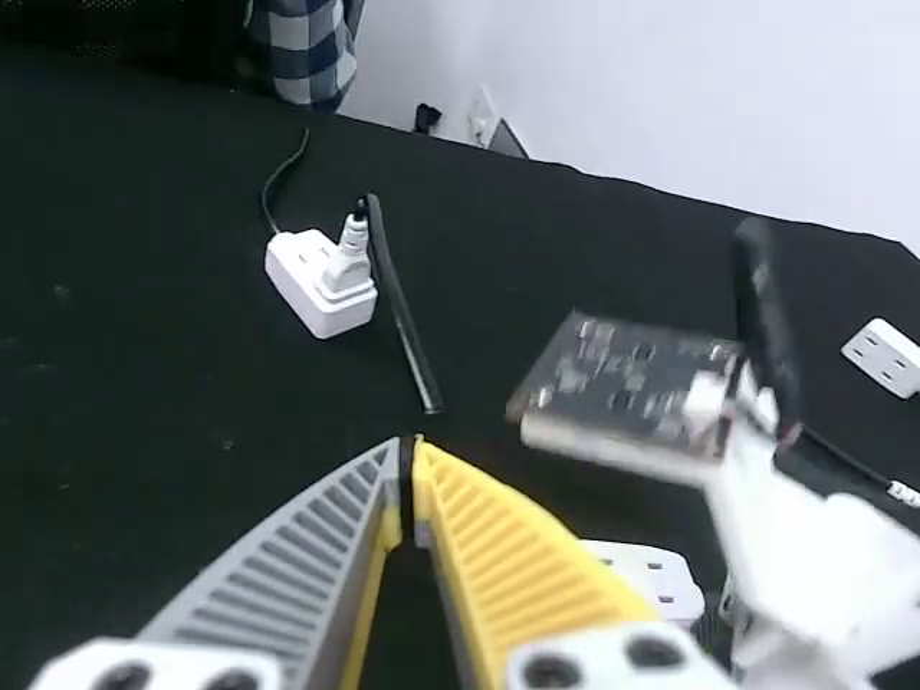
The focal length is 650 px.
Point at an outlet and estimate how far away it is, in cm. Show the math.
Location: (884, 352)
Edges: (873, 380), (907, 337)
Size in pixels = √((907 − 873)² + (380 − 337)²) = 55 px
Physical size ≈ 3.6 cm
Depth = focal length × physical size ÷ size in pixels = 650 × 3.6 ÷ 55 = 42.5 cm
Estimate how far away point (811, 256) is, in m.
0.513
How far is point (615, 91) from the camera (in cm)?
99.1
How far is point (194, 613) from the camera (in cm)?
8.4
